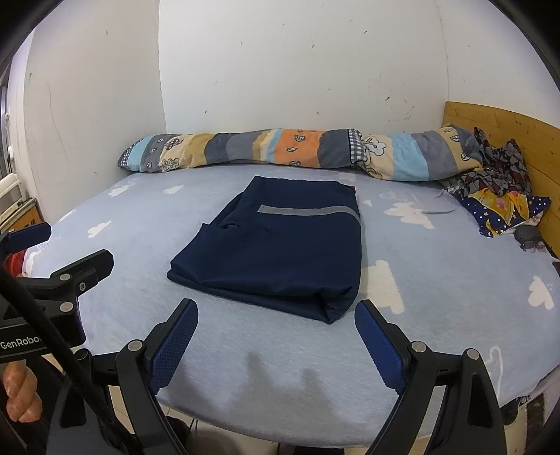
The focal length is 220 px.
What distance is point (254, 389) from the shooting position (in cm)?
17.7

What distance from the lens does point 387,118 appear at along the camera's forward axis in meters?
0.964

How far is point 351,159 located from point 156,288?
65.5cm

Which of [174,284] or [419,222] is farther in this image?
[419,222]

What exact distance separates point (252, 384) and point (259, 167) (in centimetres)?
72.8

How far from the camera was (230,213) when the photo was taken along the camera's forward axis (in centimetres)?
39.1

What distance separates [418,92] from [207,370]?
4.819 feet

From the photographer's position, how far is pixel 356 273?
24.7 centimetres

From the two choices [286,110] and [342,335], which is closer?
[342,335]

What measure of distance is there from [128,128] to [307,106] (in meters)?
1.013

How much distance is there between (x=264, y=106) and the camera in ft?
3.489

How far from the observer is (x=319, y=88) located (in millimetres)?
953

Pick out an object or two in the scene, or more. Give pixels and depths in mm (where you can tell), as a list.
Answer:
- wooden headboard [496, 129]
- long patchwork bolster [298, 150]: 708 mm
- light blue cloud-print bed [437, 273]: 277 mm

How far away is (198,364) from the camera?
19.8 cm

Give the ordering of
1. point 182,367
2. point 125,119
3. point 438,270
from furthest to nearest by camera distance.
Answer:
1. point 125,119
2. point 438,270
3. point 182,367

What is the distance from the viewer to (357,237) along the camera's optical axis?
31.0 cm

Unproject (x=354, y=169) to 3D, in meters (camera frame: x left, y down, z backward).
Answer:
(-0.289, -0.255, -0.724)

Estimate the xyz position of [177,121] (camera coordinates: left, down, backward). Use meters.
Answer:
(0.645, -0.782, -1.164)
